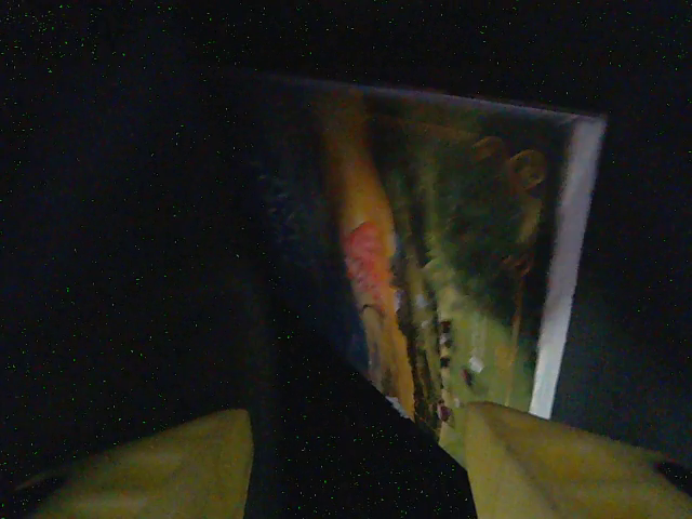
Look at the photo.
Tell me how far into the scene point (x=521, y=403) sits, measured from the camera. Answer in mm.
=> I'd say 129 mm.
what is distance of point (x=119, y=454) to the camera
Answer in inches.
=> The depth is 2.8 in.
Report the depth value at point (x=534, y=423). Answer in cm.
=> 7.7 cm, roughly.
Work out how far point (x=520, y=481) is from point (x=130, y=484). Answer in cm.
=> Estimated: 6.0 cm.
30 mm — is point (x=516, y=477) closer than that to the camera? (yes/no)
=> no
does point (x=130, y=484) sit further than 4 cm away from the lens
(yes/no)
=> yes
